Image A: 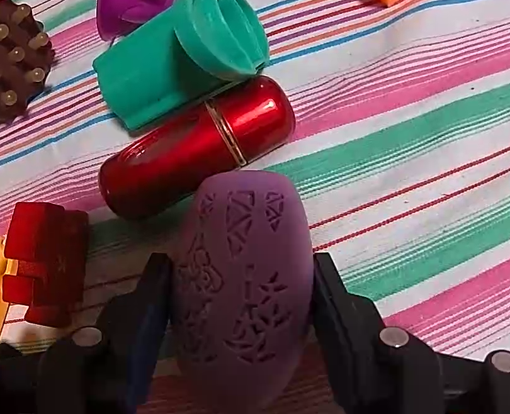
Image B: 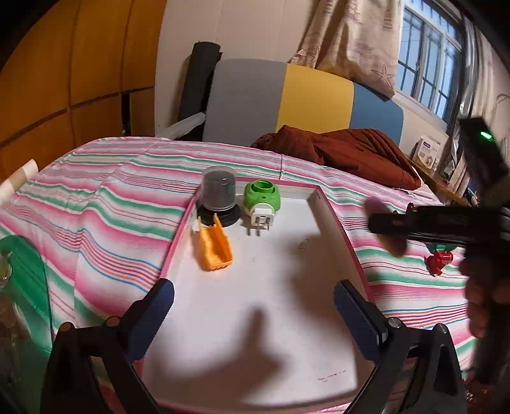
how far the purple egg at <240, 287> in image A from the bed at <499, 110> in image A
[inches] 4.8 in
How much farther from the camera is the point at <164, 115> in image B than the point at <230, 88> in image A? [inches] 41.4 in
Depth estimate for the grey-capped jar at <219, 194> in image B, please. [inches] 9.2 in
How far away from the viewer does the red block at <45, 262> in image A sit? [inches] 4.8 in
